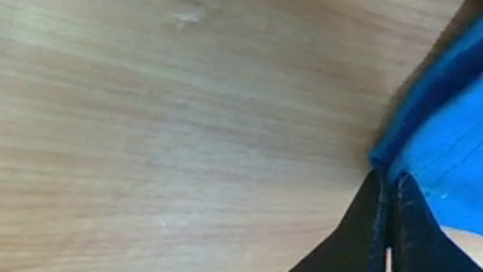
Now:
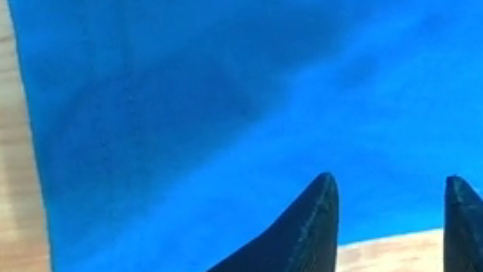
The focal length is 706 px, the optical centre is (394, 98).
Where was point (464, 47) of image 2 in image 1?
out of view
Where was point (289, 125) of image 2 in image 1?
out of view
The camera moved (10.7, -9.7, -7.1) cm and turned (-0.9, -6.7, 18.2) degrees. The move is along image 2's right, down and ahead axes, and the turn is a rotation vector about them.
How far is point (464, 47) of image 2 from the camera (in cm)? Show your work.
Same point in image 1: out of view, so can't triangulate
Depth ≈ 16.8 cm
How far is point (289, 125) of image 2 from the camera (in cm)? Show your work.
Same point in image 1: out of view, so can't triangulate
Depth ≈ 15.9 cm
